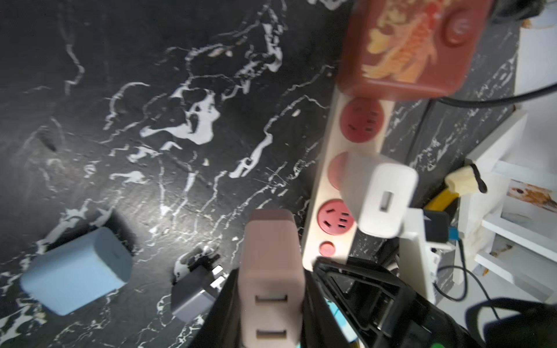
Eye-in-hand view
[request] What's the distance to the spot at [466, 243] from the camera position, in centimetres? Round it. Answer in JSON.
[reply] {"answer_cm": 47}
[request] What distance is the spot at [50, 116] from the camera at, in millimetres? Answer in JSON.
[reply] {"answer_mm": 118}
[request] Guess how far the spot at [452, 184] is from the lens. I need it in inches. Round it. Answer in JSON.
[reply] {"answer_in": 13}
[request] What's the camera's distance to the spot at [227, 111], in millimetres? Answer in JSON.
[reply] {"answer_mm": 157}
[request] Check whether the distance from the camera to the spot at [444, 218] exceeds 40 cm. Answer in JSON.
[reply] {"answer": false}
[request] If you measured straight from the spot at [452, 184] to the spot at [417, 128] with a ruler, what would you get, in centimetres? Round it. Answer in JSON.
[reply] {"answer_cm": 16}
